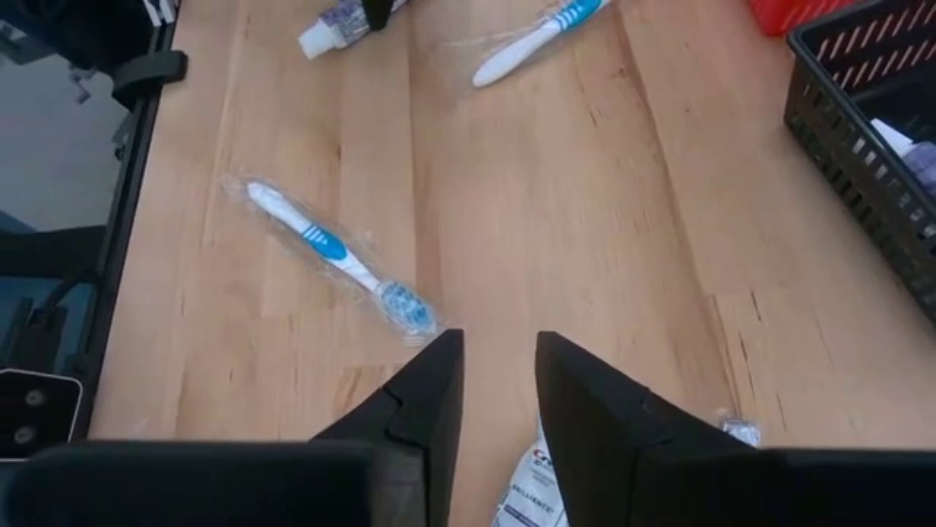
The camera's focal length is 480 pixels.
Q: Where is the tube at pixel <340, 28> relative to the black bin at pixel <863, 81> in the image, left or right?
A: Left.
Q: Is the toothbrush at pixel <512, 57> farther than 7 inches from the gripper's fingertips by straight-line distance?
A: Yep.
